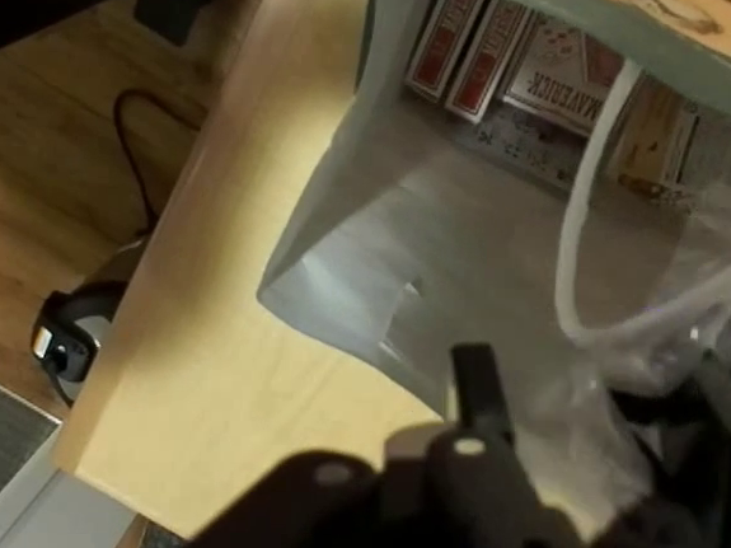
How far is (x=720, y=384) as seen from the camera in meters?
0.149

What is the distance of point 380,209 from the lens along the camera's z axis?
36.1cm

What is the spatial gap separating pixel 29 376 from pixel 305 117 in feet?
4.615

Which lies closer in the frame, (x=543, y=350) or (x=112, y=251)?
(x=543, y=350)

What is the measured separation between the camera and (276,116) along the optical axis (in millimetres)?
554

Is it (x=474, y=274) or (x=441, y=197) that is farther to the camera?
(x=441, y=197)

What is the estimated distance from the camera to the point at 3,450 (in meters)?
1.908

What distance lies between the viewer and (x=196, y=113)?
4.712ft

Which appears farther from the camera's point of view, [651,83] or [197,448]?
[197,448]

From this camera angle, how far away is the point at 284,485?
0.116m

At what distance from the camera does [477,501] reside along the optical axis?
0.107 m

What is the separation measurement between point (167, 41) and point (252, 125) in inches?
35.34

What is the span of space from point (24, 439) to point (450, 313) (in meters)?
1.732

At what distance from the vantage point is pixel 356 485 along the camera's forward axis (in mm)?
119

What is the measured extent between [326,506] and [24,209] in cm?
160.0

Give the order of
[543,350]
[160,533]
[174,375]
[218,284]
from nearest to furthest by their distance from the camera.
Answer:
[543,350] < [218,284] < [174,375] < [160,533]

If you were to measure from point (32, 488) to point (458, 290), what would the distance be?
1.331 metres

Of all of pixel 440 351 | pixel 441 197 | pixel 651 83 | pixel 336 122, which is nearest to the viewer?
pixel 440 351

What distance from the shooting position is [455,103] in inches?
18.39

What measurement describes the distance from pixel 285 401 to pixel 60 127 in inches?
39.78

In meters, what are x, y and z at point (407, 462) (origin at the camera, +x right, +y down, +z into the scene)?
(0.006, 0.026, 0.129)

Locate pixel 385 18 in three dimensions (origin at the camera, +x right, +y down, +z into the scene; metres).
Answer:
(0.006, -0.077, 0.285)

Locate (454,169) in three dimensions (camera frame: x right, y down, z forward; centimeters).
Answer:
(4.2, -4.9, 44.2)
